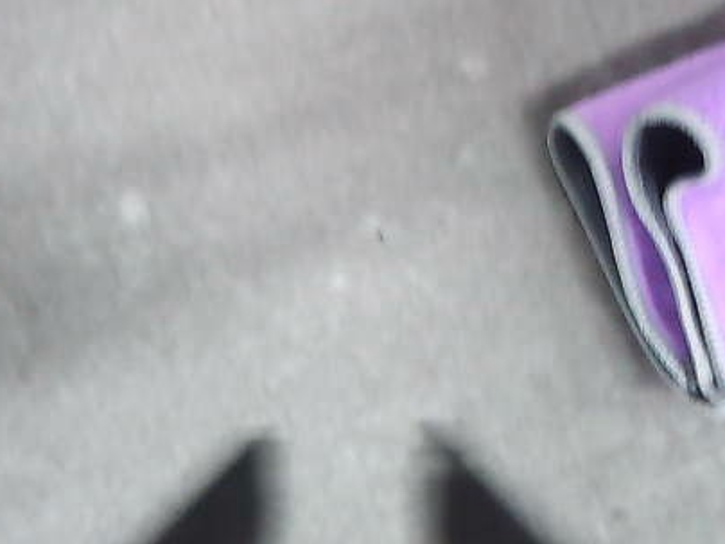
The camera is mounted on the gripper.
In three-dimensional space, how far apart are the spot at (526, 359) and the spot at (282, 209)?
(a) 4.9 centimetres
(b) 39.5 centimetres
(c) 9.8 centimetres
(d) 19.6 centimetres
(c)
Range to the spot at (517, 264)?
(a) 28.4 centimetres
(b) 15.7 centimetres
(a)
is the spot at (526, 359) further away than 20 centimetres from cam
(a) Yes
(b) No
(a)
